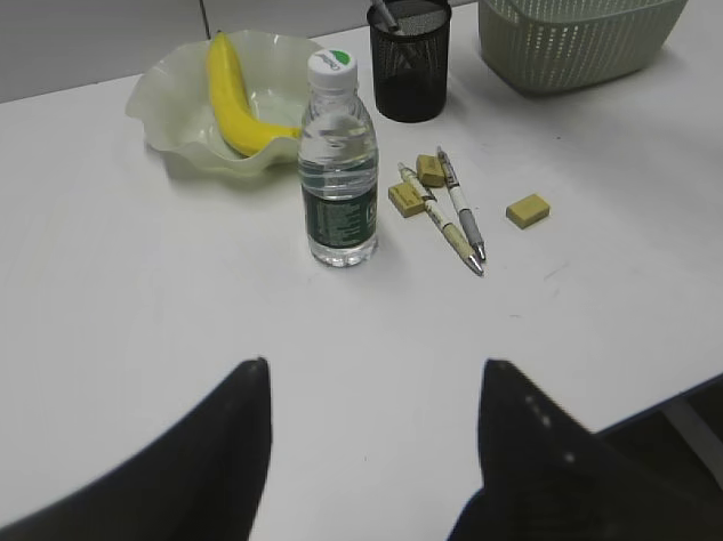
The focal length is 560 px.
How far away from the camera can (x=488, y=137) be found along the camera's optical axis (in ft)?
1.85

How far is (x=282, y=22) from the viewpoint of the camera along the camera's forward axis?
67.3 cm

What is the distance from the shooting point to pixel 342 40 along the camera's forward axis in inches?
27.38

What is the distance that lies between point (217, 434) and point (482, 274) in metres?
0.38

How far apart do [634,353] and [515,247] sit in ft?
0.40

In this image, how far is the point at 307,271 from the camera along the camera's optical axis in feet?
1.49

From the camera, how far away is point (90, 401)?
1.253ft

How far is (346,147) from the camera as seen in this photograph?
0.37 m

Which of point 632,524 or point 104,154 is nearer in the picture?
point 632,524

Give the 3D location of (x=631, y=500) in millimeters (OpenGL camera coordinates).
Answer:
(33, -28, -71)

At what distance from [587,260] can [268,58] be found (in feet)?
1.26

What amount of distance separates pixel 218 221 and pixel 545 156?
31.5cm

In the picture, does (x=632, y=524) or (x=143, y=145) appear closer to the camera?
(x=632, y=524)

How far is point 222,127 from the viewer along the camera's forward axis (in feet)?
1.77

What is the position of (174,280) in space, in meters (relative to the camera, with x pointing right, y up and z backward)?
(-0.149, -0.008, -0.448)

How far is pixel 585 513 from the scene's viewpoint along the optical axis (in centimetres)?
6.9

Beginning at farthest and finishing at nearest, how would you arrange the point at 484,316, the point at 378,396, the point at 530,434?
the point at 484,316 > the point at 378,396 > the point at 530,434

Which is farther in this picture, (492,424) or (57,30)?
(57,30)

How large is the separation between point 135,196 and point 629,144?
1.561 ft

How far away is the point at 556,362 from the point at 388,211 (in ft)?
0.62

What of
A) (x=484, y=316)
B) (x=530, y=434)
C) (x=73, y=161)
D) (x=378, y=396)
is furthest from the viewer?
(x=73, y=161)

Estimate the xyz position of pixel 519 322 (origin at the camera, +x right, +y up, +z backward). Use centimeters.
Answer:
(11.7, -3.8, -42.0)

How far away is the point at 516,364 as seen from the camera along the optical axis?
15.65 inches
